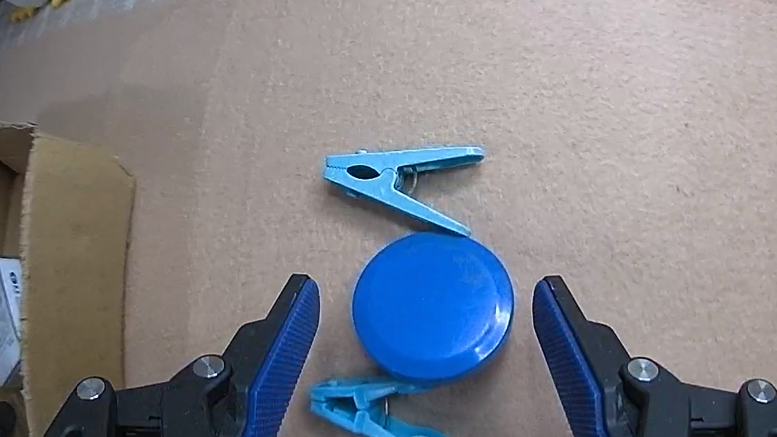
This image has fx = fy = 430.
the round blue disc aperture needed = 0.048 meters
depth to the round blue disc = 0.124 meters
